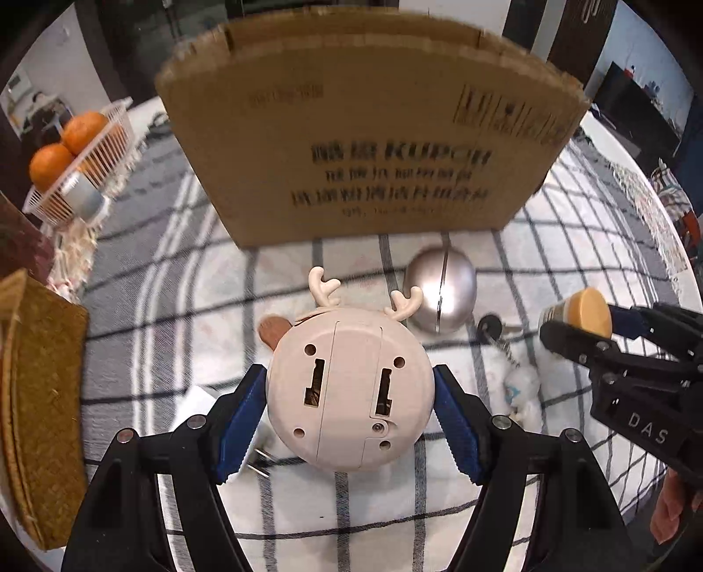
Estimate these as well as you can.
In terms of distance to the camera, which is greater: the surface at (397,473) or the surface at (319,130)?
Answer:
The surface at (397,473)
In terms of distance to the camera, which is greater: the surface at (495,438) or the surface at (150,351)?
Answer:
The surface at (150,351)
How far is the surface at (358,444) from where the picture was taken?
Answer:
9.4 centimetres
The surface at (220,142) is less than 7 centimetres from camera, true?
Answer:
No
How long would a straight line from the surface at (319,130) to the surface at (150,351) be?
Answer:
19.7 centimetres
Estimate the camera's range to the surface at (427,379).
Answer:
9.8 centimetres
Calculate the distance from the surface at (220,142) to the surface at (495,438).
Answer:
16.4 centimetres
